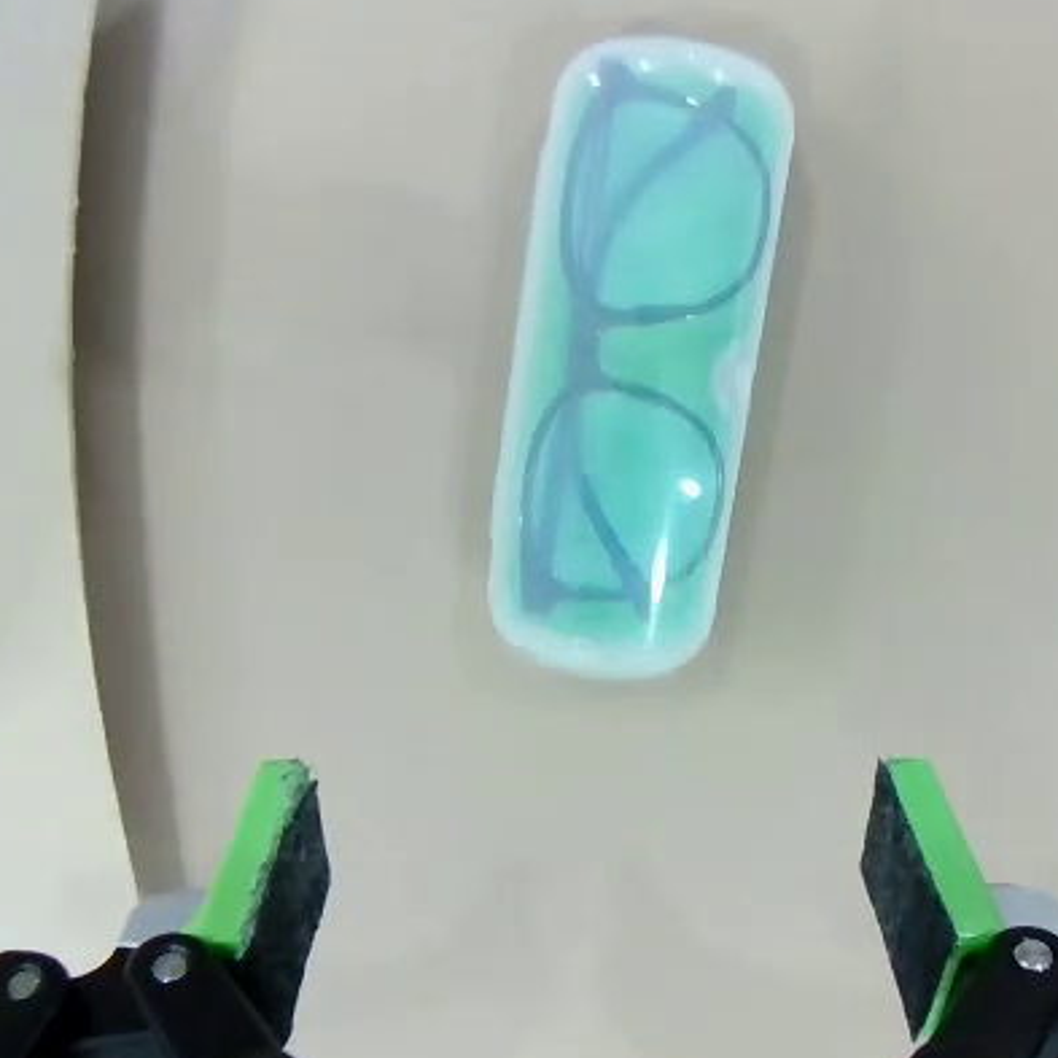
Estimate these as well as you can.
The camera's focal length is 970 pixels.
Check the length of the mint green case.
17 centimeters
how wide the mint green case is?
6 centimeters
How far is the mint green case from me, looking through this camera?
24 centimeters
